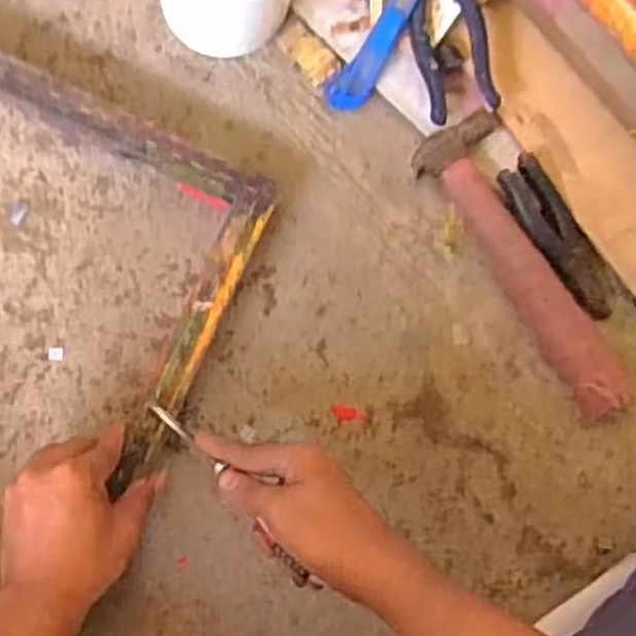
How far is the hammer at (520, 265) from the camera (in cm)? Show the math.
Opposite edges: (443, 129), (599, 421)
Physical size across the line of sight: about 27.0 cm
Size in the image = sqrt((599 - 443)^2 + (421 - 129)^2) = 331 px
Focal length: about 800 px
Depth = focal length * physical size / size in the image = 800 * 27.0 / 331 = 65.3 cm
